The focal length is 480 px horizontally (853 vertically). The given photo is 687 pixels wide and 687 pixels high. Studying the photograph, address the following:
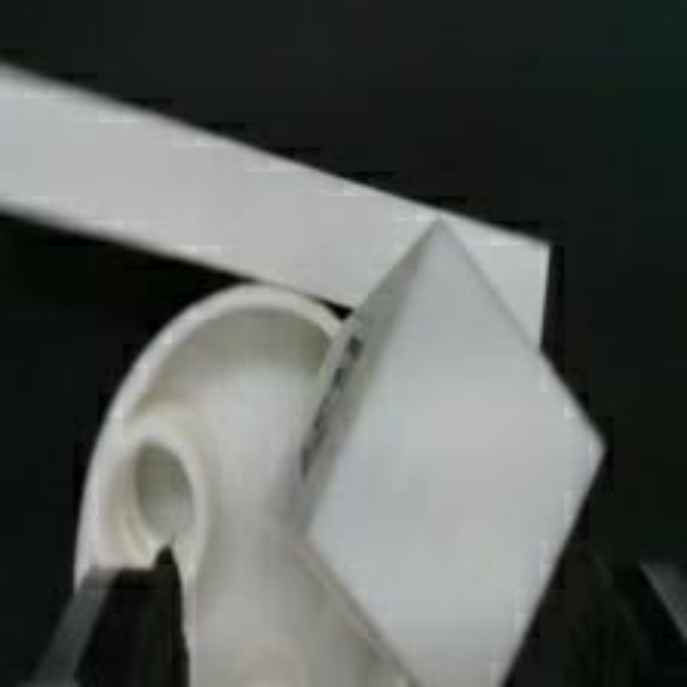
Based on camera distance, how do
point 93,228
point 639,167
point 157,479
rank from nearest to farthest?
point 93,228 < point 157,479 < point 639,167

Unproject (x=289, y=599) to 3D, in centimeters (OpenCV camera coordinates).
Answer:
(-2.0, 5.0, 16.5)

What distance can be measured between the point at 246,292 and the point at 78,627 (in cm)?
7.4

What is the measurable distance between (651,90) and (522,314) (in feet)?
0.261

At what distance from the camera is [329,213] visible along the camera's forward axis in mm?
136

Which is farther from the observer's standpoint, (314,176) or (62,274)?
(62,274)

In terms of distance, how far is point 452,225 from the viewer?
0.141 meters

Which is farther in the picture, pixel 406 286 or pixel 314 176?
pixel 314 176

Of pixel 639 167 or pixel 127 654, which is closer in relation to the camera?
pixel 127 654

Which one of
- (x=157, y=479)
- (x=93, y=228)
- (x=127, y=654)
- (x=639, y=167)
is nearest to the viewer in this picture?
(x=127, y=654)

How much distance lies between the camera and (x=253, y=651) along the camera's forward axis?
0.165m

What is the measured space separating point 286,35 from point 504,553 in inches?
4.72

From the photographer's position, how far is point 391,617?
8.0 cm

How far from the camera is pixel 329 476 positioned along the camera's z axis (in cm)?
7.9

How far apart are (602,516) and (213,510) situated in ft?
0.471

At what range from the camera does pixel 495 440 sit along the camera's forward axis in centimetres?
8.0

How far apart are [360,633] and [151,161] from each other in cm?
10.8

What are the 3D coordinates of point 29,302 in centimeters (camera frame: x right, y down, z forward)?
(-10.3, -0.7, 15.7)

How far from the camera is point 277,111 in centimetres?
16.2

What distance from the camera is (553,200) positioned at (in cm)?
17.4

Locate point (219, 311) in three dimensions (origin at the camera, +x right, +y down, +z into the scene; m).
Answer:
(-0.036, -0.004, 0.136)

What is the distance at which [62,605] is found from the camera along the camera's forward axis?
16.4cm
